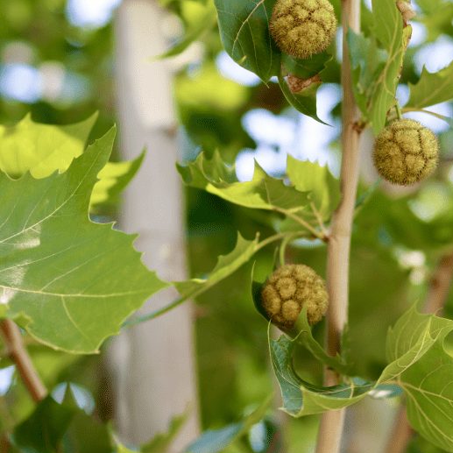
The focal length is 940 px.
Q: Guess how far the twig at column 347, row 198 is from the lens. Answer in cm. Just the number.
A: 39.6
Q: which of the fuzzy round fruit at column 302, row 23 and the thin brown branch at column 431, row 305 does the camera see from farther away
A: thin brown branch
Q: Please estimate how far the thin brown branch at column 431, row 305 lies from the fuzzy round fruit at column 302, row 23. Answer in cm. Just the number.
A: 27.8
Q: Which one is more distant from the lens: the surface at column 158, row 414 or the surface at column 328, row 204?
A: surface at column 158, row 414
Q: Determine whether the pale green seed ball at column 406, row 152 or the surface at column 378, row 324 is closer to the camera.
A: pale green seed ball at column 406, row 152
Q: Has the surface at column 43, row 428 got more than 90 cm of space between it and the camera? Yes or no?
A: No.
